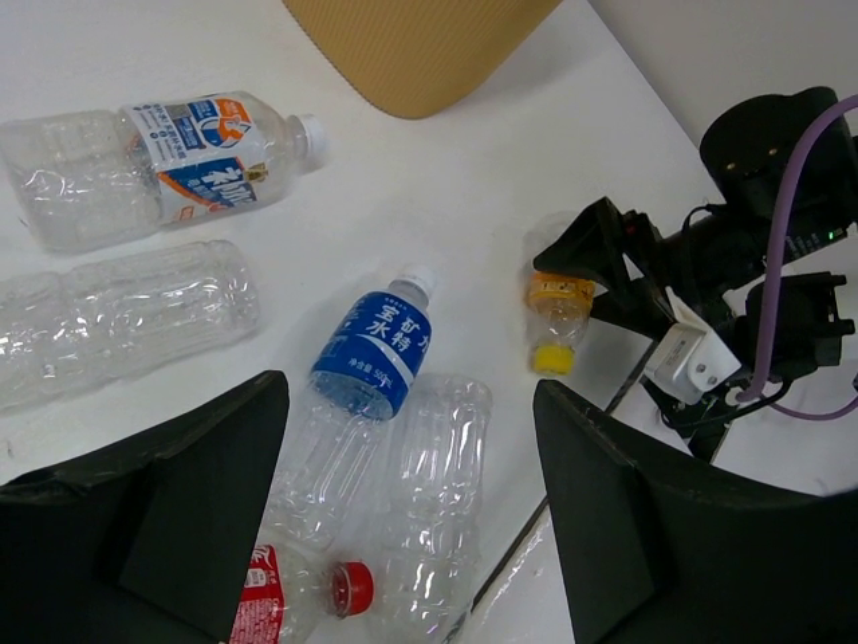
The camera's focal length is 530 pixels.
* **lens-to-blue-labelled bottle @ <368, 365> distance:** 328 millimeters
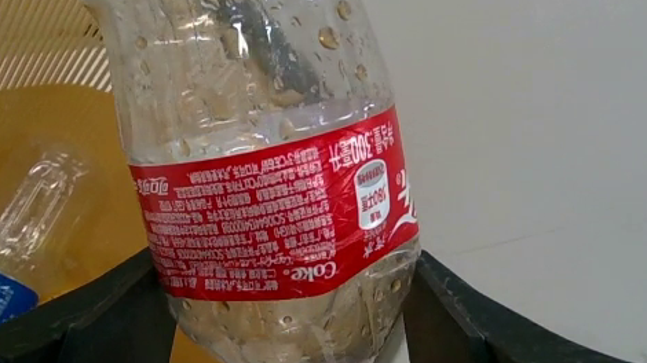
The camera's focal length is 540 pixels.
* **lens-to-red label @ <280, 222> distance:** 110 millimeters
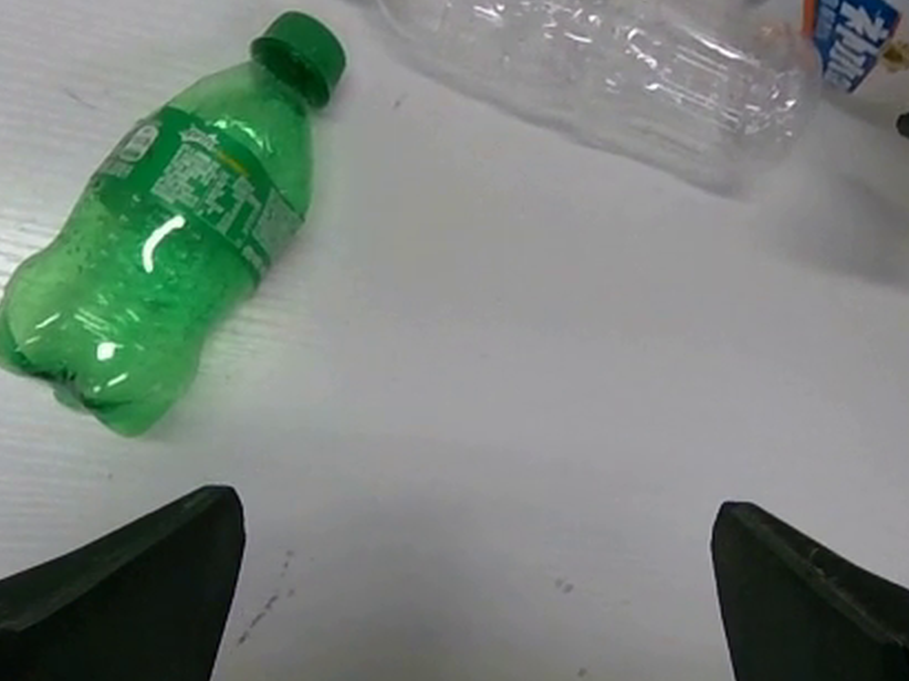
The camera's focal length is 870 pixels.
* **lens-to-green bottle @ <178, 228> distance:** 264 millimeters
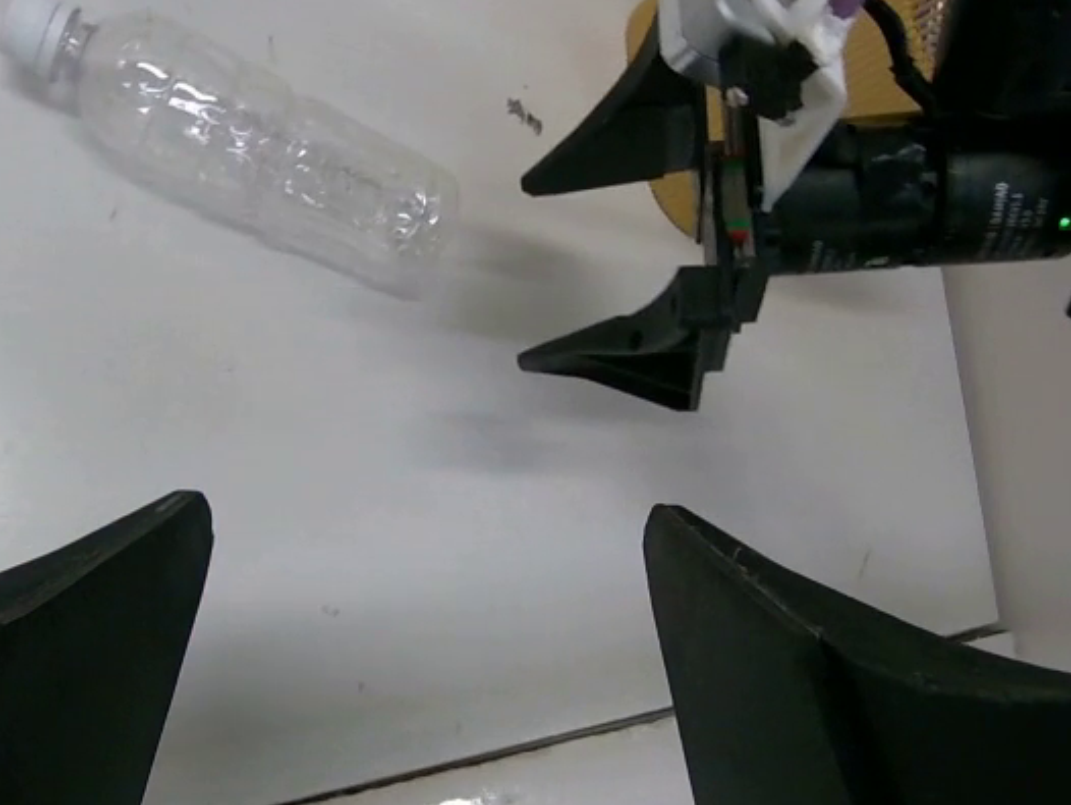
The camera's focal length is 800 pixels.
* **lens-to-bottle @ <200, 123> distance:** 378 millimeters
